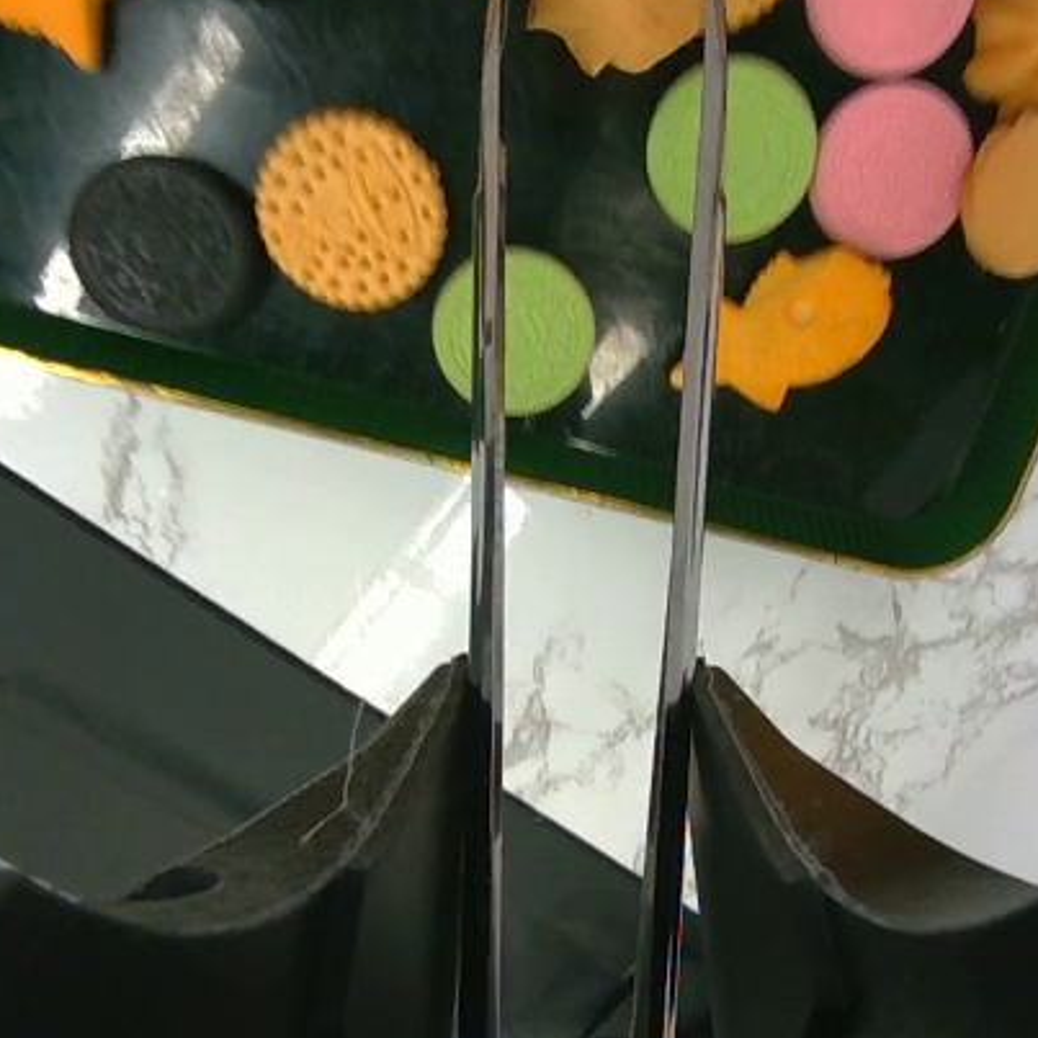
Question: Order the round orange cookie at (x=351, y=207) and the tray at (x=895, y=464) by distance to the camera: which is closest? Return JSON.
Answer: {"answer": "round orange cookie"}

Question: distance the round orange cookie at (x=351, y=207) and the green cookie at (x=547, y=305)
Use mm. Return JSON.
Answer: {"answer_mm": 56}

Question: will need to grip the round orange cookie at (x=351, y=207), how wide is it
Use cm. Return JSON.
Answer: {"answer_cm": 4.8}

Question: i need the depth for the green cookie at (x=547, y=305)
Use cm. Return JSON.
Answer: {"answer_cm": 27.3}

